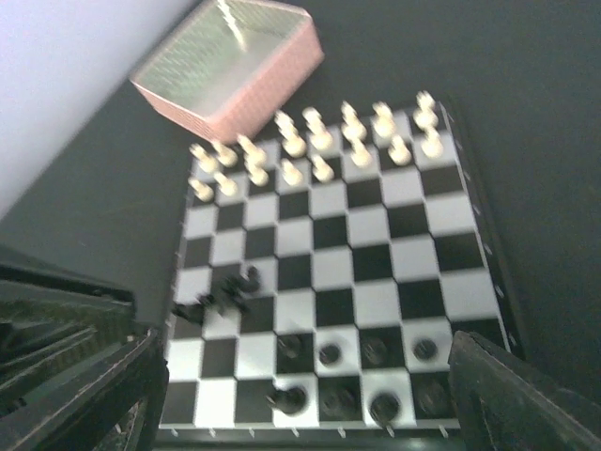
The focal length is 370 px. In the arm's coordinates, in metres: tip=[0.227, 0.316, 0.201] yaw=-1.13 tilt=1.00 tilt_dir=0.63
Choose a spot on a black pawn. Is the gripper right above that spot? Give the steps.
Black pawn: at (385, 408)
Spot straight below the gripper: (380, 403)
Gap right in the image ≈ 0.002 m
Gap up in the image ≈ -0.002 m
Image right, in the arm's axes = (cos(yaw), sin(yaw)) = (cos(-1.13), sin(-1.13)) = (0.427, -0.904)
Image up, in the arm's axes = (-sin(yaw), cos(yaw)) = (0.904, 0.427)
Move = gap right × image right + gap up × image up = 0.002 × (0.427, -0.904) + (-0.002) × (0.904, 0.427) = (-0.001, -0.003) m
New position = tip + move = (0.227, 0.316) + (-0.001, -0.003) = (0.226, 0.313) m
Distance to move = √((-0.001)² + (-0.003)²) = 0.003 m
Lined up (within 0.02 m)? 0.003 < 0.02, so yes
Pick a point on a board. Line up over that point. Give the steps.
Board: at (380, 253)
Spot straight below the gripper: (380, 403)
Gap right in the image ≈ 0.011 m
Gap up in the image ≈ 0.107 m
Image right, in the arm's axes = (cos(yaw), sin(yaw)) = (cos(-1.13), sin(-1.13)) = (0.427, -0.904)
Image up, in the arm's axes = (-sin(yaw), cos(yaw)) = (0.904, 0.427)
Move = gap right × image right + gap up × image up = 0.011 × (0.427, -0.904) + 0.107 × (0.904, 0.427) = (0.101, 0.036) m
New position = tip + move = (0.227, 0.316) + (0.101, 0.036) = (0.328, 0.352) m
Distance to move = √(0.101² + 0.036²) = 0.107 m
Lined up to begin with (within 0.02 m)? 0.107 ≥ 0.02, so no
